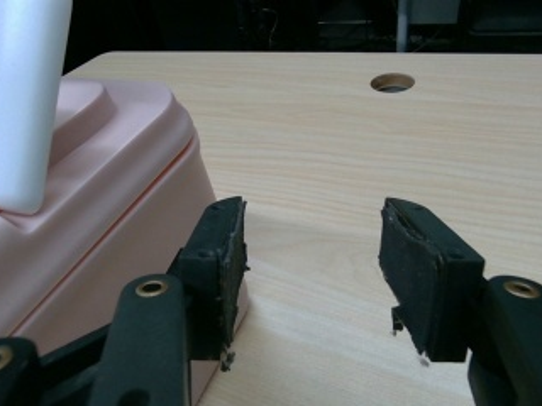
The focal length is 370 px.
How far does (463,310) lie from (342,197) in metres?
0.228

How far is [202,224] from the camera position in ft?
0.295

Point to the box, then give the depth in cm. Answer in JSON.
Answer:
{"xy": [66, 220], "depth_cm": 11.0}

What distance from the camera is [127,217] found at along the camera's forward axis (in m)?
0.126

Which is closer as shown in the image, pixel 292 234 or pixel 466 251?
pixel 466 251

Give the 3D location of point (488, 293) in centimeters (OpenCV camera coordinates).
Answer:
(4.0, 1.7, 6.7)

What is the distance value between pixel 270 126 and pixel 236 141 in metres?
0.042

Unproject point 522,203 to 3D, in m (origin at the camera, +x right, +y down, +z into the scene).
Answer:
(0.182, 0.001, 0.259)

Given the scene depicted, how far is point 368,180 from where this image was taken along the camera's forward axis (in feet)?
1.007

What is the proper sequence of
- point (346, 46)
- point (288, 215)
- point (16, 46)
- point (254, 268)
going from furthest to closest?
1. point (346, 46)
2. point (288, 215)
3. point (254, 268)
4. point (16, 46)

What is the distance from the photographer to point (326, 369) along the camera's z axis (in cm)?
20.0

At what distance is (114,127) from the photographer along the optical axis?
135 mm

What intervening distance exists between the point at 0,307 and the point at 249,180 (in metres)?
0.247

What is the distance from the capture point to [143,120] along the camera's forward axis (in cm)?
13.5

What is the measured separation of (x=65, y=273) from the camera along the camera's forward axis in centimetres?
10.9

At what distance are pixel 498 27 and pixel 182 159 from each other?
118.4 cm

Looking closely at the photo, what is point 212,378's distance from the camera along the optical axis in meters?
0.207

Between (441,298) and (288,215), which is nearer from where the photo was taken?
(441,298)
